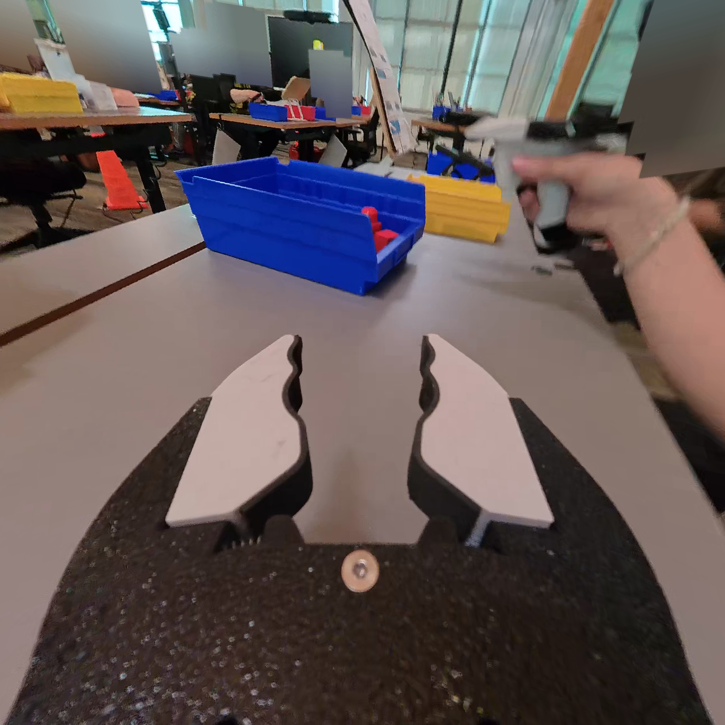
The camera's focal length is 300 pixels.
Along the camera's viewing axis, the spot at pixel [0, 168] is 137.0 centimeters out.
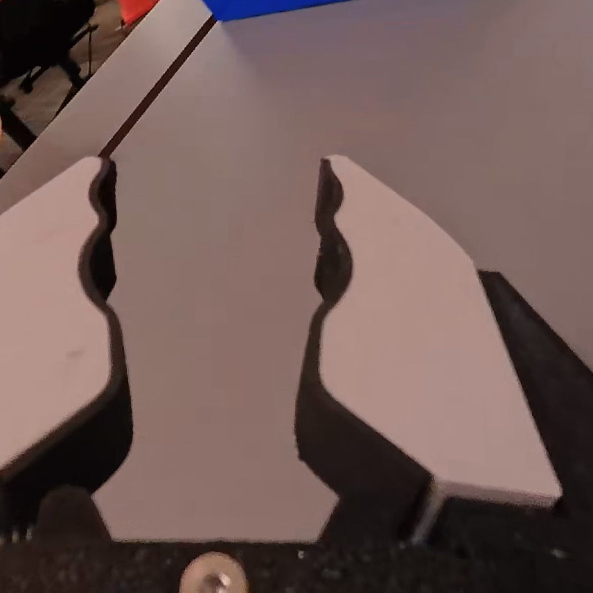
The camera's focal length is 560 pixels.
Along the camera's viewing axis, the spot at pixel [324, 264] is 10.5 centimeters out.
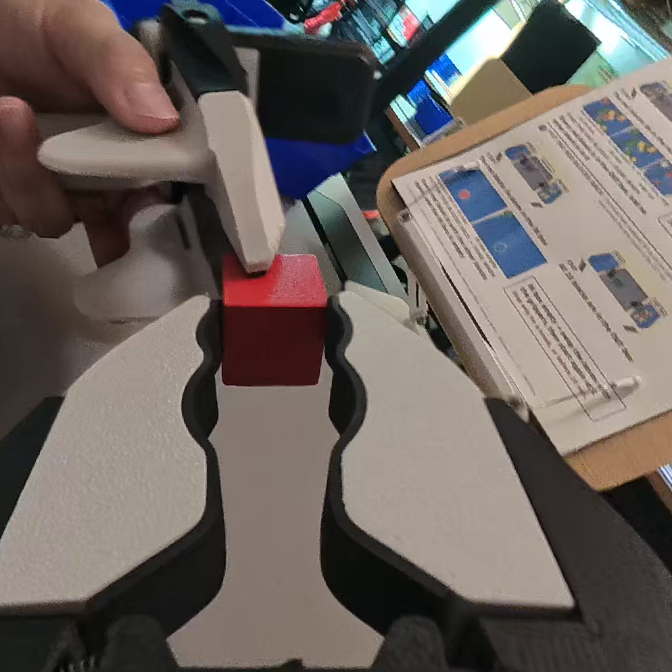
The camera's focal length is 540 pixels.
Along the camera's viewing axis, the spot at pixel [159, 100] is 15.0 centimeters out.
